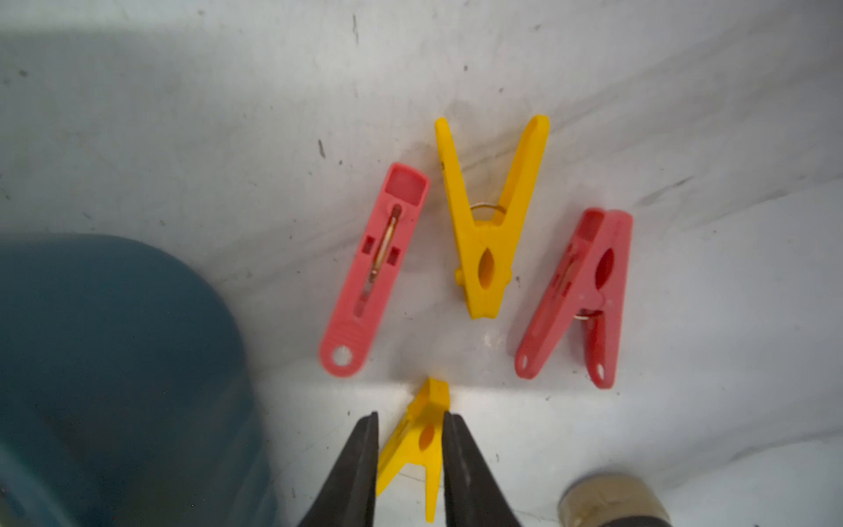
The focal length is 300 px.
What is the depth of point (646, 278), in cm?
10.0
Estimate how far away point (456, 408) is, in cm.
11.4
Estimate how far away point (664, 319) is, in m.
0.10
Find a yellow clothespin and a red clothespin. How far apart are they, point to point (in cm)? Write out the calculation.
Yellow clothespin: pixel (487, 240), depth ≈ 8.6 cm
Red clothespin: pixel (382, 249), depth ≈ 8.2 cm
Offset in the image plane ≈ 3.0 cm
Depth offset = 8.6 - 8.2 = 0.4 cm
Straight-line distance = √(offset in the image plane² + depth offset²) = √(3.0² + 0.4²) = 3.0 cm
